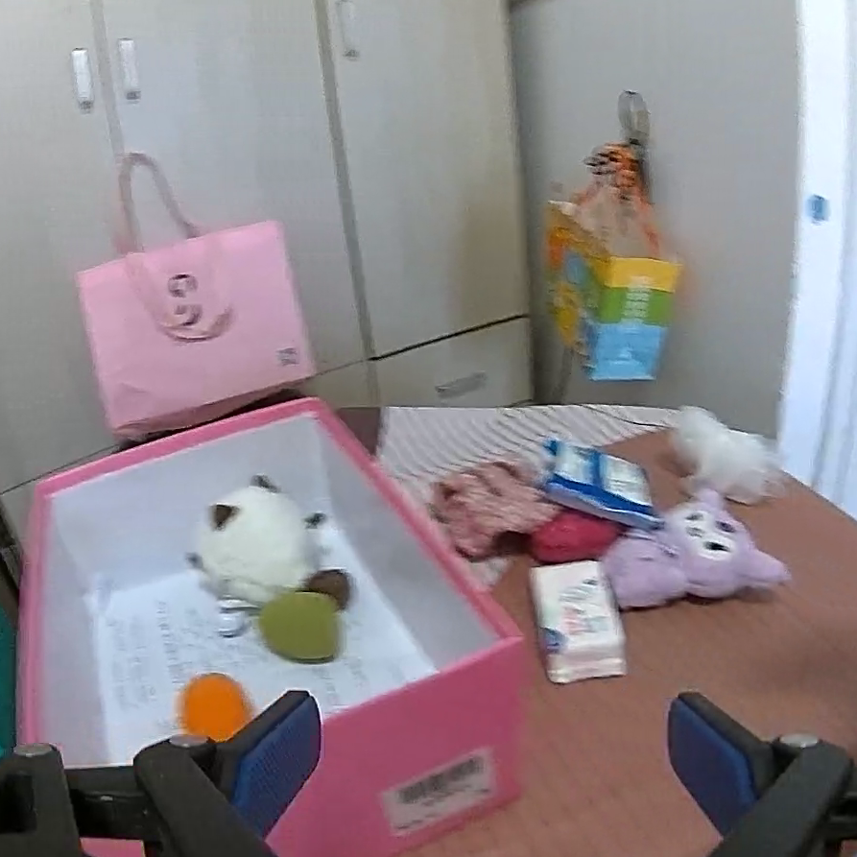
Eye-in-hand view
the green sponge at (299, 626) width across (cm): 4.9
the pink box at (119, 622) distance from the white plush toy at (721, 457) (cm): 46.1
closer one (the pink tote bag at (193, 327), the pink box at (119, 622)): pink box
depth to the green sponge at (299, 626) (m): 0.411
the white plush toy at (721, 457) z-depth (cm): 53.0
